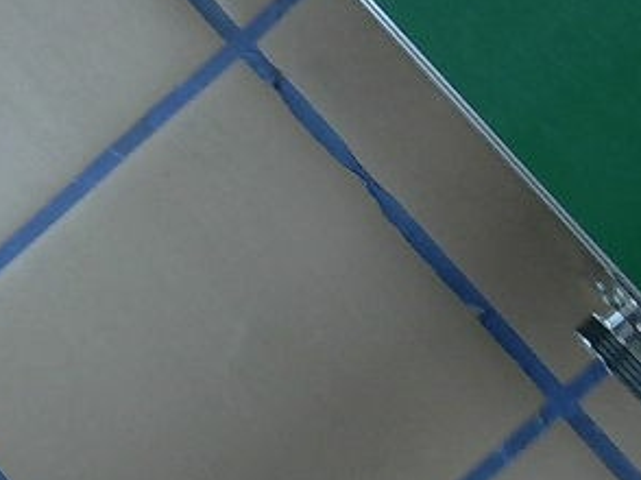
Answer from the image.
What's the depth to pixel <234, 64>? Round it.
Around 20in.

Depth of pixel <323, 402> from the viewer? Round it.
Pixel <323, 402> sits about 20in away.

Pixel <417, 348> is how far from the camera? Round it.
Looks like 20in.

